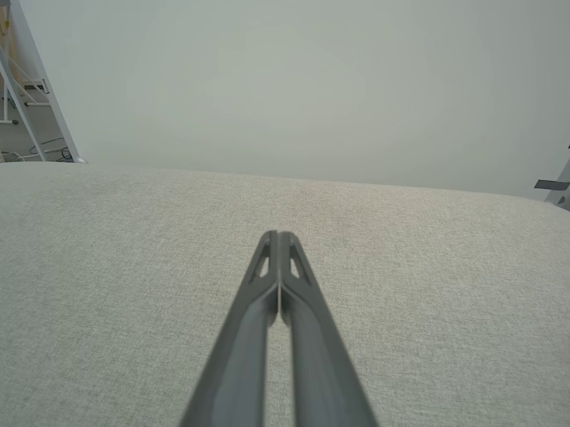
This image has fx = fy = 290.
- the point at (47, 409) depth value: 182 mm
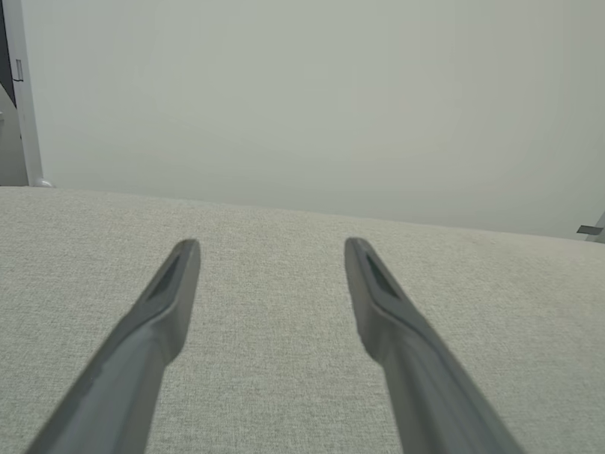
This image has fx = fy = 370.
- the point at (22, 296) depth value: 250 mm
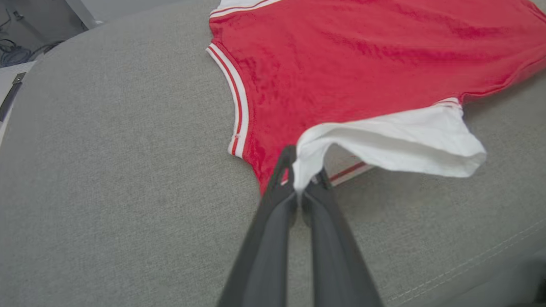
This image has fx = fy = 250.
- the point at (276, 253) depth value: 64 mm
